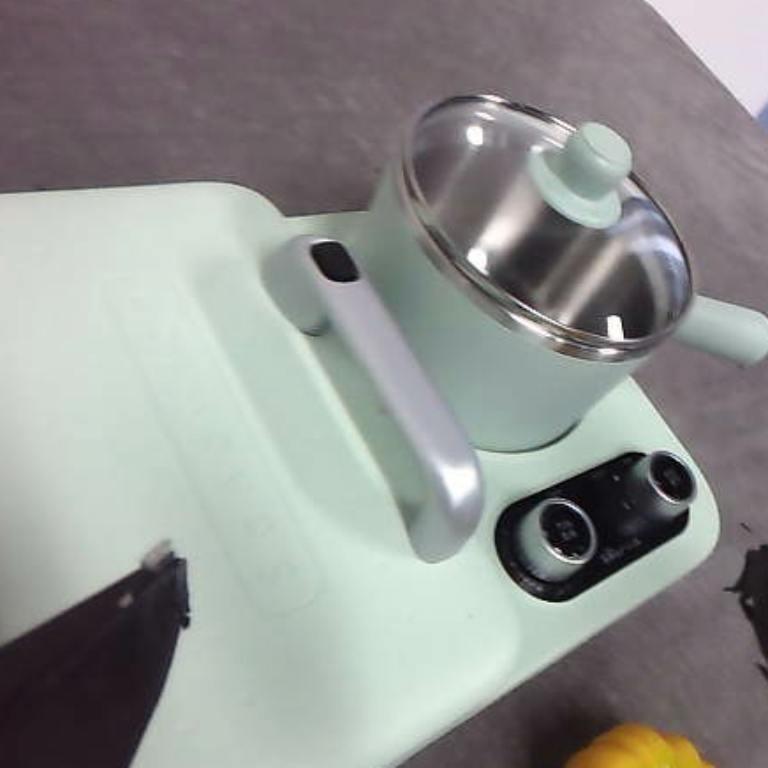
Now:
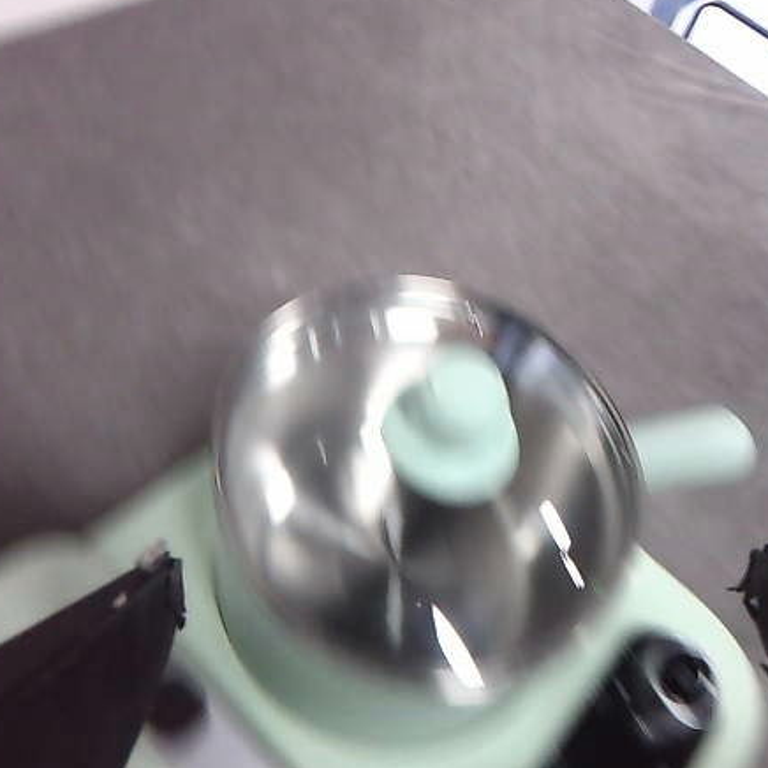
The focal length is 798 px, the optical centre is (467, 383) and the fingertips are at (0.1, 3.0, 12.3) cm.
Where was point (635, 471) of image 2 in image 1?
[687, 285]
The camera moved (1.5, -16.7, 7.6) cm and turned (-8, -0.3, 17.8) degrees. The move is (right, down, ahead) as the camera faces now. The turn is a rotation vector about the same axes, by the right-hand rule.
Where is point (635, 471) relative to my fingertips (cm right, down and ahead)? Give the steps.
In image 1: (687, 285)
Lens distortion: small
Without the rotation = (687, 285) rotated by (8, 0.3, -17.8) degrees = (639, 104)
Shift in y = 104 − 471 = -367 px
Pixels from centre = 104 − 383 = -279 px
Depth = (focal length × move down − pixels from centre × move ahead) ÷ shift = (798 × (-16.7) − (-279) × 7.6) ÷ (-367) = (-13326.6 − (-2120.4)) ÷ (-367) = -11206.2 ÷ (-367) = 30.5 cm
Right of the camera = (x − centre x) × depth ÷ focal length = (635 − 467) × 30.5 ÷ 798 = 6.4 cm
Down from the camera = (y − centre y) × depth ÷ focal length = (471 − 383) × 30.5 ÷ 798 = 3.4 cm
Offset = (right, down, depth) − fingertips = (6.4, 3.4, 30.5) − (0.1, 3.0, 12.3) = (6.3, 0.4, 18.2) cm
Would the fingertips close on that exact spot? no
